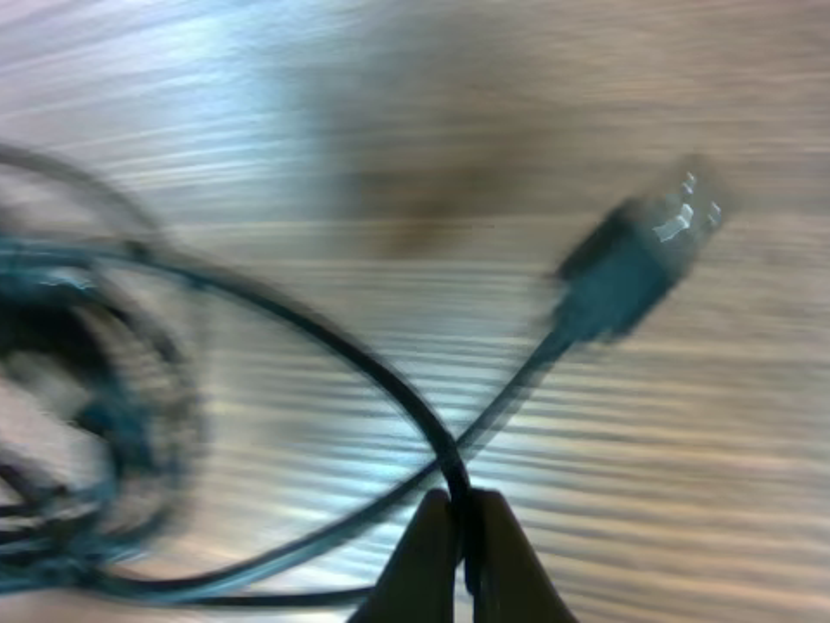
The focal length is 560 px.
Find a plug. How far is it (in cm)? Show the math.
Position in the image: (628, 265)
Opposite edges: (562, 333), (714, 174)
Size in pixels = √((714 − 562)² + (333 − 174)²) = 220 px
Real size ≈ 5.6 cm
Depth = focal length × real size ÷ size in pixels = 560 × 5.6 ÷ 220 = 14.3 cm
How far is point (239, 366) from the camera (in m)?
0.209
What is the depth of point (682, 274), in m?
0.143
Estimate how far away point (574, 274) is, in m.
0.153
